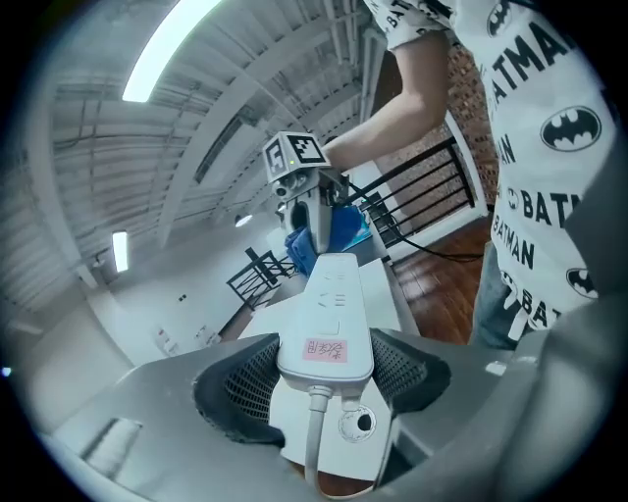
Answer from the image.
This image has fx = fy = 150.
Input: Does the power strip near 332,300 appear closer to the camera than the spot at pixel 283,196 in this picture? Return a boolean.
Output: True
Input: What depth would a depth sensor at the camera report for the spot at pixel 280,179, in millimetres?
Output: 224 mm
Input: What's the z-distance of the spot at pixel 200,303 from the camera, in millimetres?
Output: 2942 mm
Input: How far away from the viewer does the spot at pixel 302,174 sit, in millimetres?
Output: 214 mm
